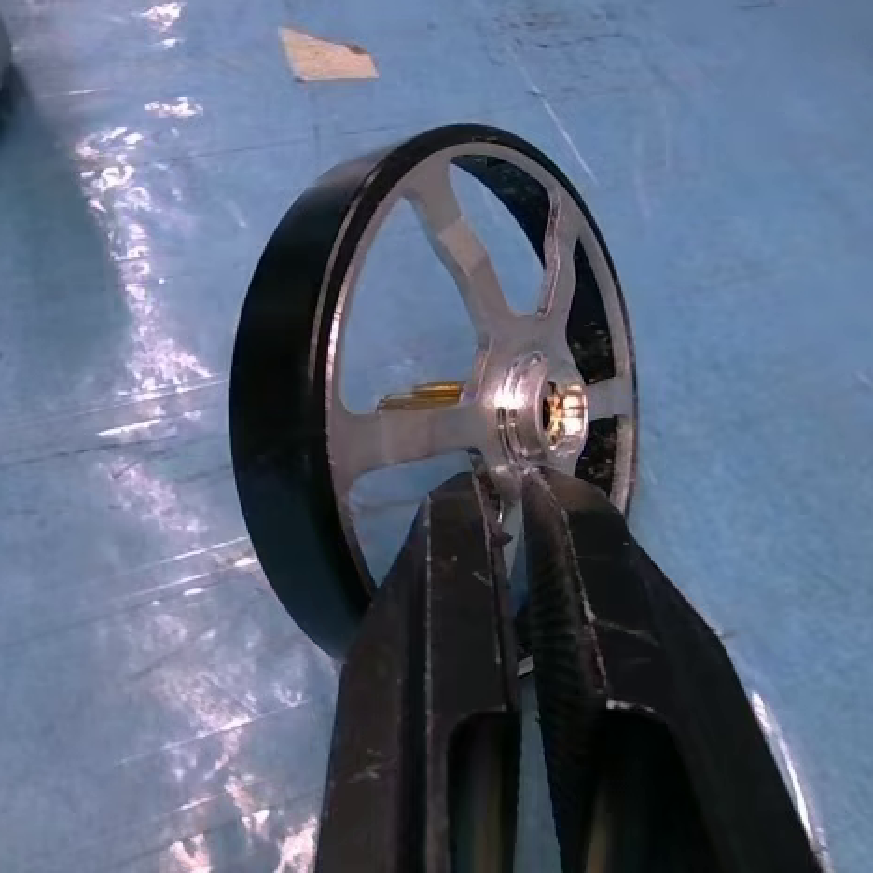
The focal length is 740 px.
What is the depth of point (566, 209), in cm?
12.9
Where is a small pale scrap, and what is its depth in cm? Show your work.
Pixel: (318, 60)
Opposite edges: (286, 52), (377, 74)
Apparent size = sqrt((377 - 286)^2 + (74 - 52)^2) = 94 px
Physical size ≈ 2.7 cm
Distance = focal length * physical size / apparent size = 740 * 2.7 / 94 = 21.3 cm
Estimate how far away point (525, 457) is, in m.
0.112
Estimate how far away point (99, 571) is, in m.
0.134
